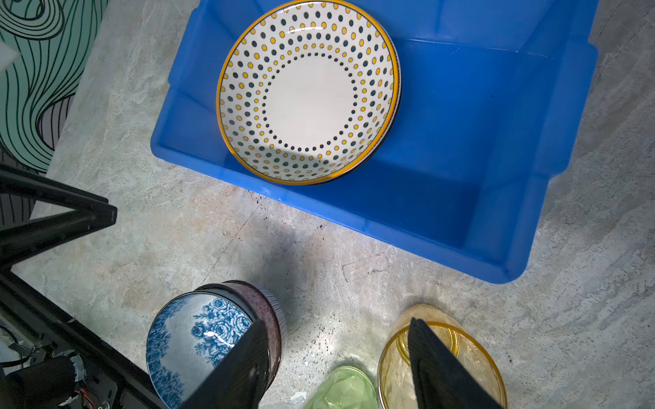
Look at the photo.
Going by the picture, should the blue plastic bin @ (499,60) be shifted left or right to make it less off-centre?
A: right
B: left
B

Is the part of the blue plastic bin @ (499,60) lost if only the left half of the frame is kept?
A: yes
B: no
A

